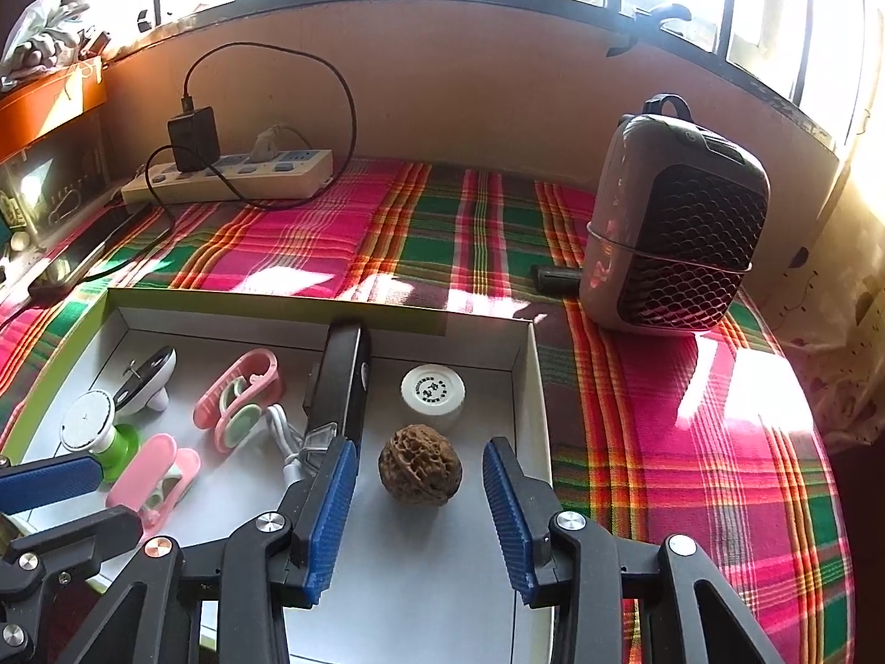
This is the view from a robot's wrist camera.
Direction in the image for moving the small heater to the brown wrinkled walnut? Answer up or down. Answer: down
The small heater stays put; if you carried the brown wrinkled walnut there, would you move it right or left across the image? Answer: right
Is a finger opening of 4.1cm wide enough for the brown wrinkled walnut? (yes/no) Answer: yes
